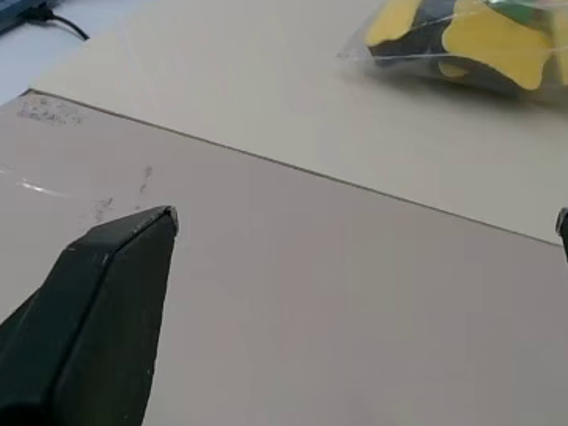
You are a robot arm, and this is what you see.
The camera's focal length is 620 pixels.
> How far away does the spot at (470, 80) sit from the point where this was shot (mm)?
~368 mm
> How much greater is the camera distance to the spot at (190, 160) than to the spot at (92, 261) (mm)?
~229 mm
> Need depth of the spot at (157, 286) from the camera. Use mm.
~98 mm
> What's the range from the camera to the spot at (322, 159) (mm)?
~316 mm
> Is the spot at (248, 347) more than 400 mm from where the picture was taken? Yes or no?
No
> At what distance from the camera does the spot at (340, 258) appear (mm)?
~263 mm
